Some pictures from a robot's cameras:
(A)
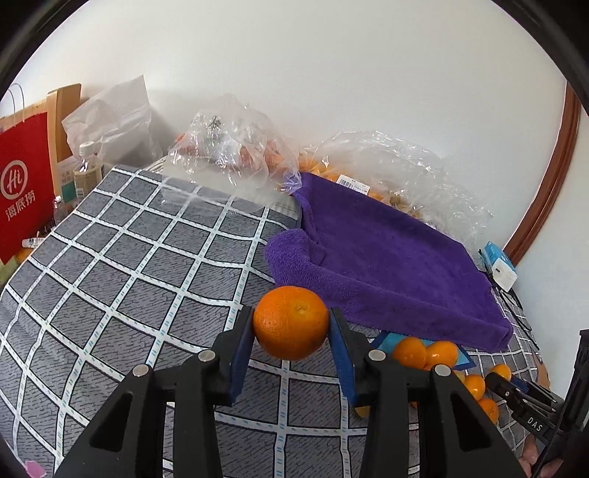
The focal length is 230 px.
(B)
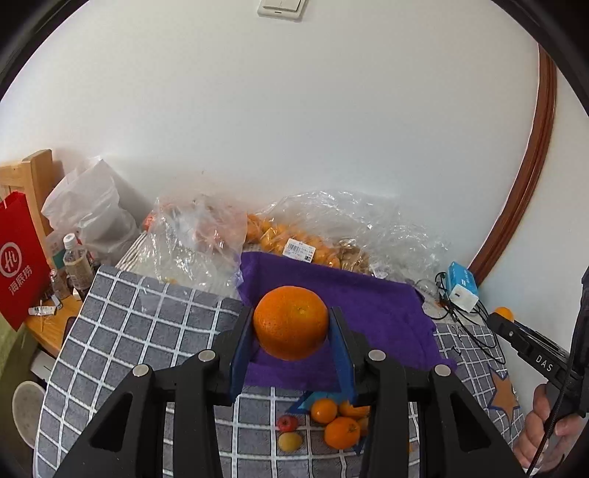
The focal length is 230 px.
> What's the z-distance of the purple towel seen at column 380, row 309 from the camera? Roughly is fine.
40 centimetres.
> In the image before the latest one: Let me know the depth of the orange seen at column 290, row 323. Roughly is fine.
10 centimetres.
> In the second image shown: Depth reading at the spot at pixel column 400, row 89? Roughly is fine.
35 centimetres.
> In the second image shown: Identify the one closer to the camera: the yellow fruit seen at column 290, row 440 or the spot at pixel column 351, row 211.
The yellow fruit seen at column 290, row 440.
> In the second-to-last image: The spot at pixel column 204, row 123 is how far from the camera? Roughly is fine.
27 centimetres.
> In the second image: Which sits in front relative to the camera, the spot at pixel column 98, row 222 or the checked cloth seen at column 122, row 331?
The checked cloth seen at column 122, row 331.
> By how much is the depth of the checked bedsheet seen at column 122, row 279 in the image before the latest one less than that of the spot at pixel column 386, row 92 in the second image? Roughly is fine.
22 centimetres.
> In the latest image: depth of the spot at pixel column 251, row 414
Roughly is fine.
21 centimetres.
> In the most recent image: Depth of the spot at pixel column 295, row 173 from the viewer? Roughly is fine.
47 centimetres.
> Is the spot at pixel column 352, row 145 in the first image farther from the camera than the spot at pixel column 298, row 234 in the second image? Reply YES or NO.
NO.
